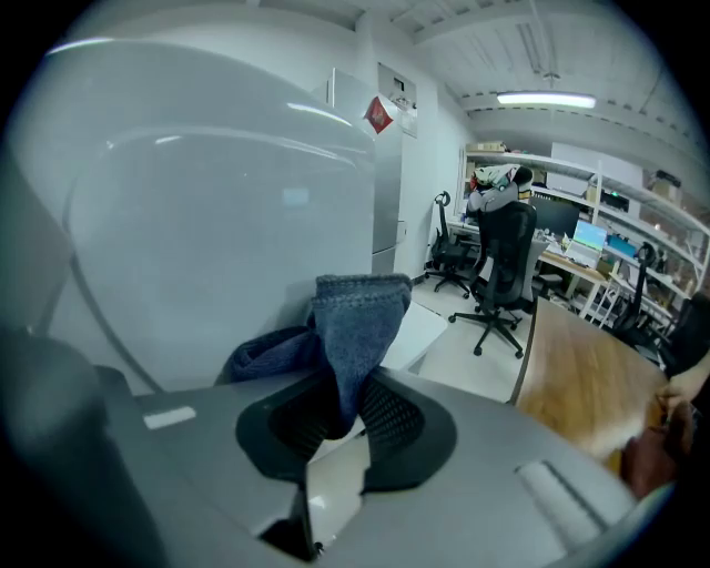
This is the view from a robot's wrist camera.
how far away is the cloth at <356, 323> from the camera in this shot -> The camera is 9 cm from the cloth at <356, 323>.
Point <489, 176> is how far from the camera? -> Looks like 68 cm.
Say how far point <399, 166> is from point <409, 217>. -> It's about 72 cm.
